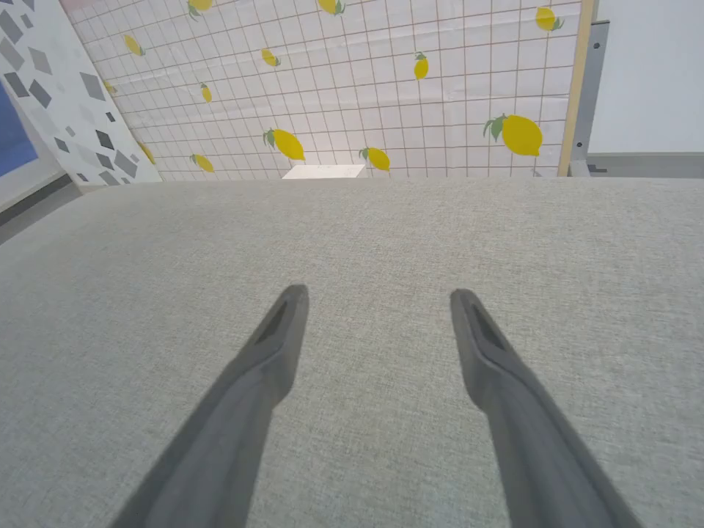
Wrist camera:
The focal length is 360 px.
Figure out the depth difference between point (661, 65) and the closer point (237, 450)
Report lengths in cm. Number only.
66.1

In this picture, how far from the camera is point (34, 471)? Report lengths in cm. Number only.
19.5

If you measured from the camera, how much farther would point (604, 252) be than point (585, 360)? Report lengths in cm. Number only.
5.6

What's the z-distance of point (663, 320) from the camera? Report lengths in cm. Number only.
17.9

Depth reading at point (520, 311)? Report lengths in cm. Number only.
20.3

